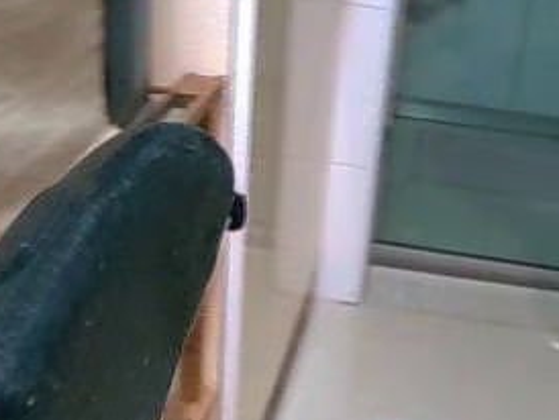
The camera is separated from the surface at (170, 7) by 0.709 metres.
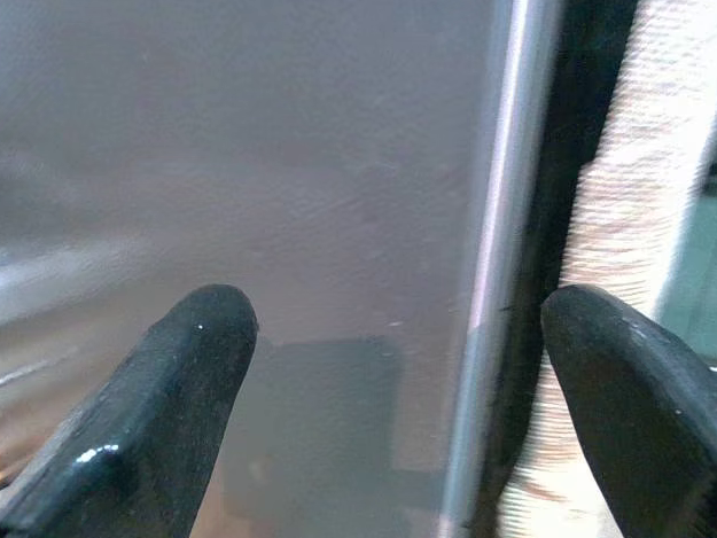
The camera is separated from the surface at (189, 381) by 0.068 metres.
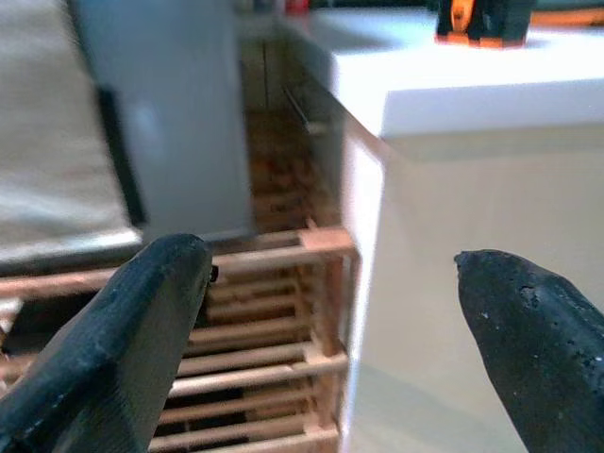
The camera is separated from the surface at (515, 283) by 0.074 metres.
